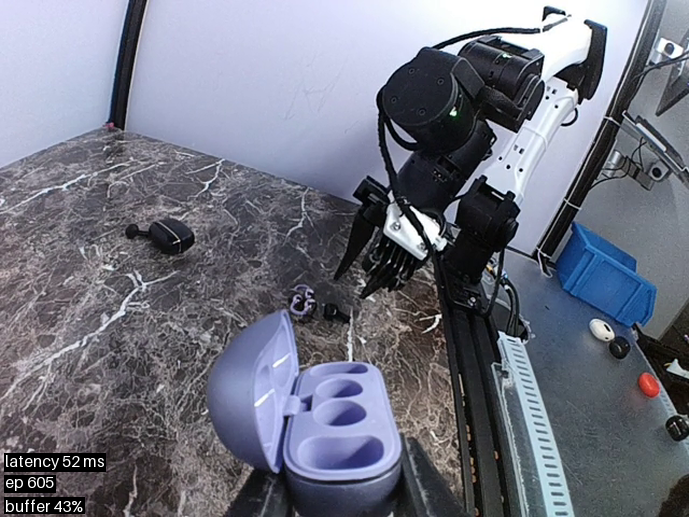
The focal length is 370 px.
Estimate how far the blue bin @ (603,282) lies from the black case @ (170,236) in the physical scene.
768 millimeters
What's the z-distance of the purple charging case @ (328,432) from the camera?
79 millimeters
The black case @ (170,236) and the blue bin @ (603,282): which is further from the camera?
the blue bin
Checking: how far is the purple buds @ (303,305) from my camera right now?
384 millimeters
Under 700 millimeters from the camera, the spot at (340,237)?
yes
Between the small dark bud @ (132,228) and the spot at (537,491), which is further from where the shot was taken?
the small dark bud @ (132,228)
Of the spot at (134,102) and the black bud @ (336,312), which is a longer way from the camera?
the spot at (134,102)
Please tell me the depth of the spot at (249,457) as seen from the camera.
69 millimeters
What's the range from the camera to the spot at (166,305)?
324 millimeters
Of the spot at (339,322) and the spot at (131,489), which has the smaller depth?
the spot at (131,489)
